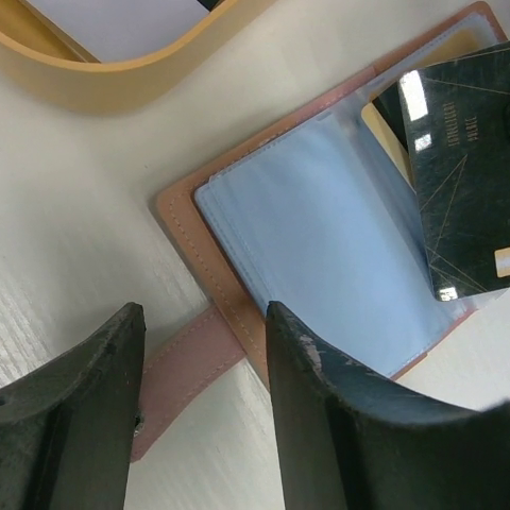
1. If a crop mistakenly cut the part of the tan tray at (111,87) out of the photo, which half was kept, left or right?
Right.
2. Measured horizontally, which side edge of the photo is a longer distance from the tan tray at (111,87): right or left?
Right.
